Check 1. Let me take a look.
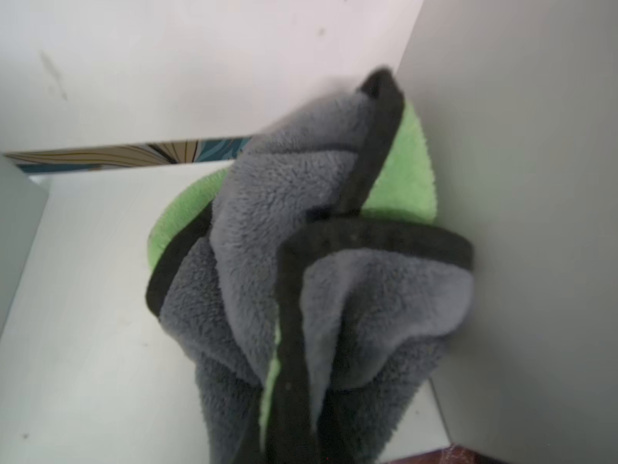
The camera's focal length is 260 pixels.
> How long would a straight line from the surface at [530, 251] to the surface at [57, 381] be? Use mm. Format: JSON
{"estimate_mm": 167}
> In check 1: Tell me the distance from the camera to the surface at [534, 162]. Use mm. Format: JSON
{"estimate_mm": 65}
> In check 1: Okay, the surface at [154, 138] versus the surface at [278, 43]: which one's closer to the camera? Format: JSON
{"estimate": "surface at [278, 43]"}
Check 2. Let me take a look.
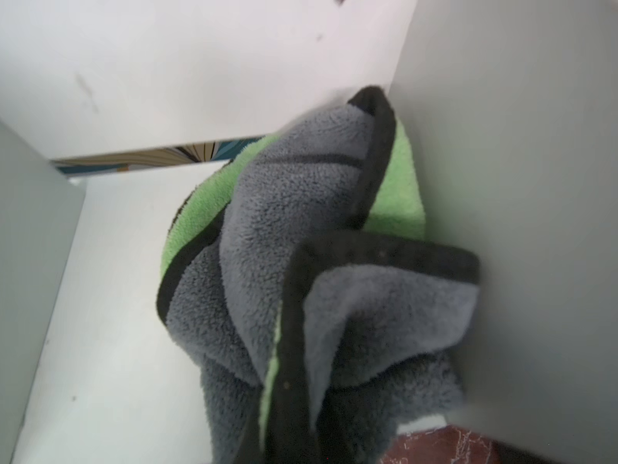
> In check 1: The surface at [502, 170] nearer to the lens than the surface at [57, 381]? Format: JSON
{"estimate": true}
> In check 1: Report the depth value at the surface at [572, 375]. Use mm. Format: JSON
{"estimate_mm": 64}
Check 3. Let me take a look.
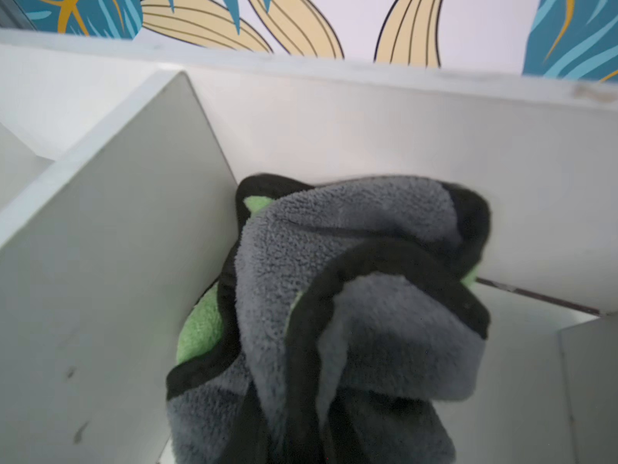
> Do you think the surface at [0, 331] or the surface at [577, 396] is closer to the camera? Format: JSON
{"estimate": "surface at [0, 331]"}
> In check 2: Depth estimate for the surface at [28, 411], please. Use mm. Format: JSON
{"estimate_mm": 105}
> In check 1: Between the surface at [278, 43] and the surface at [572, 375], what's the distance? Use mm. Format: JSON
{"estimate_mm": 122}
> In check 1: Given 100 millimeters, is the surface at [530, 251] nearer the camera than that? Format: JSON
{"estimate": true}
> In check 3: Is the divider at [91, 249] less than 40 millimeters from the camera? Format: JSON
{"estimate": false}
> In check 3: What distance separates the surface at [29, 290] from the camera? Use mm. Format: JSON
{"estimate_mm": 61}
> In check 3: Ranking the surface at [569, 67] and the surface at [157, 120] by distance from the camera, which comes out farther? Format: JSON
{"estimate": "surface at [569, 67]"}
